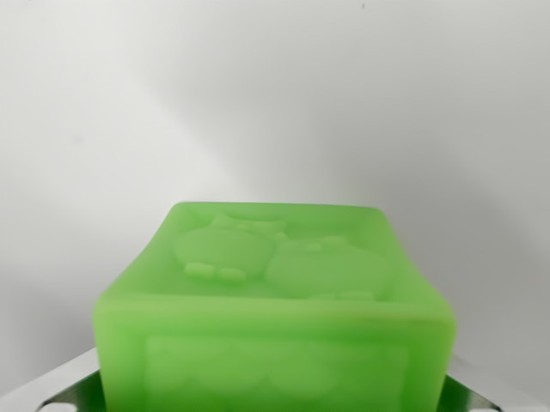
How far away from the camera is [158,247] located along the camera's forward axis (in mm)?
84

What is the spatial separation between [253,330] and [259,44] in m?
0.07

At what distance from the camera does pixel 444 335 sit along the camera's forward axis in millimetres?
68

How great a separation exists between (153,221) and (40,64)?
0.149ft

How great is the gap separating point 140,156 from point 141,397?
0.192 feet

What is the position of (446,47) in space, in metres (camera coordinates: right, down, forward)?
(0.038, -0.037, 0.102)

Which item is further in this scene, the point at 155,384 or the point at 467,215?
the point at 467,215

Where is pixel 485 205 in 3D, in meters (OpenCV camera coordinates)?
(0.053, 0.000, 0.113)

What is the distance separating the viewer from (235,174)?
0.363ft

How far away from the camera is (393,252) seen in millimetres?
88

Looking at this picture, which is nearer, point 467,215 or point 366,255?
point 366,255

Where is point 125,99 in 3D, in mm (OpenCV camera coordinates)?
(-38, -26, 106)

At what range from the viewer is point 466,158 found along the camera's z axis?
110 mm

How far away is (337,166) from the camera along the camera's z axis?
110 millimetres

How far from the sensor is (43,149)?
109 mm

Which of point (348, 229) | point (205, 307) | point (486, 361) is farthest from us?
point (486, 361)

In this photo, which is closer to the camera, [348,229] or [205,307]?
[205,307]

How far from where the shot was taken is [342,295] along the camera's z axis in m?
0.07

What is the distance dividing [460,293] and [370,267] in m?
0.05

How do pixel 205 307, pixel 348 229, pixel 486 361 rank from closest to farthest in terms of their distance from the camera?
1. pixel 205 307
2. pixel 348 229
3. pixel 486 361

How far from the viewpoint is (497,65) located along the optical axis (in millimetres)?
103

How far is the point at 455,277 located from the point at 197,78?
0.279 ft

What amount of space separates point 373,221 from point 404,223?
1.6 cm
